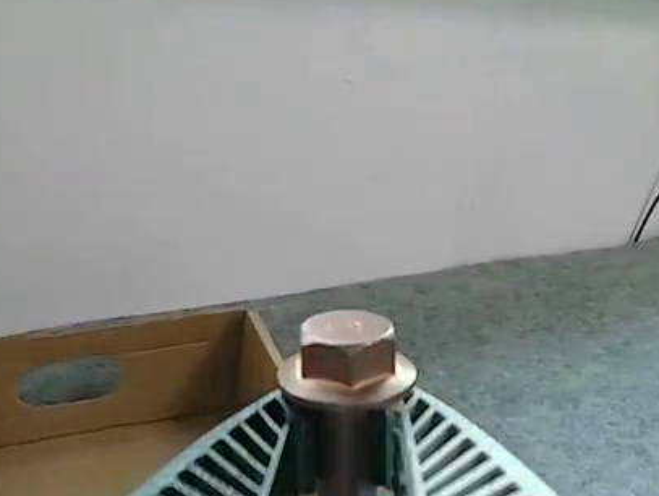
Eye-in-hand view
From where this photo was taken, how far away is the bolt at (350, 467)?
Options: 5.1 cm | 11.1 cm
11.1 cm
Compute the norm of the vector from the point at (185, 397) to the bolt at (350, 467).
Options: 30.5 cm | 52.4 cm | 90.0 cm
30.5 cm
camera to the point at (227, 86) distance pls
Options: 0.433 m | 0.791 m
0.433 m
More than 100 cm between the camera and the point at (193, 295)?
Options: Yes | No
No
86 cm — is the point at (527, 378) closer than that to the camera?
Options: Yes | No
Yes
